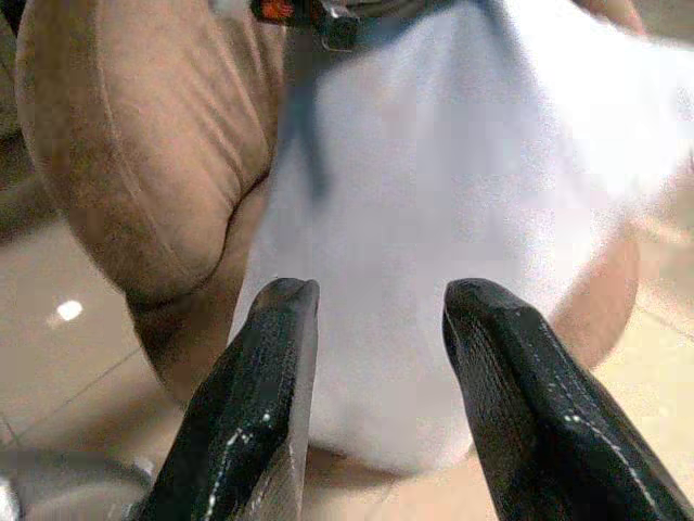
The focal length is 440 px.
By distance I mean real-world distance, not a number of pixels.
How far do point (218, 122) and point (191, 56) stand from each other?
83mm

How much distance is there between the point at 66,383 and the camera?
2.879 ft

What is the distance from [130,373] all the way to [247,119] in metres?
0.582

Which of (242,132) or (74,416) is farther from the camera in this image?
(74,416)

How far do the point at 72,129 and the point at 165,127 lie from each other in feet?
0.312

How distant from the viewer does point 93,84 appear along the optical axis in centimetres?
44.2

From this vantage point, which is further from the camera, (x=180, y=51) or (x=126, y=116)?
(x=180, y=51)

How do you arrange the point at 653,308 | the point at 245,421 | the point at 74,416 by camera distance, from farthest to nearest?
the point at 653,308
the point at 74,416
the point at 245,421

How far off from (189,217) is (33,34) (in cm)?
24.0

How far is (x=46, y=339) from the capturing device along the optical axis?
0.925 m

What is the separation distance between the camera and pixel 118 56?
467 mm

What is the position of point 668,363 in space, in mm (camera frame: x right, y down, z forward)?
(669, 221, 916)

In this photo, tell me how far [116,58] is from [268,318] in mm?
503

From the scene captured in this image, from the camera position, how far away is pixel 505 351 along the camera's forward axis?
6.9 centimetres

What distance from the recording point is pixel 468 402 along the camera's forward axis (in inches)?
3.52

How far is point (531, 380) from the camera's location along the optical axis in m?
0.063

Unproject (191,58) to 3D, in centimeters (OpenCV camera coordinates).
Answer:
(-19.3, -24.6, 54.9)

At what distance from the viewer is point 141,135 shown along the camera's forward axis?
465mm

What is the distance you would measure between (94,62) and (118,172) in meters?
0.116

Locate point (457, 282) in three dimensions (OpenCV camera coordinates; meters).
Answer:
(0.024, 0.006, 0.098)

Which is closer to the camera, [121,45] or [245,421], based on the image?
[245,421]

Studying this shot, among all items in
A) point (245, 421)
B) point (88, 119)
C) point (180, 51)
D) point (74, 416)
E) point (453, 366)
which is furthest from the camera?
point (74, 416)

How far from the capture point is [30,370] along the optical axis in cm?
88.8
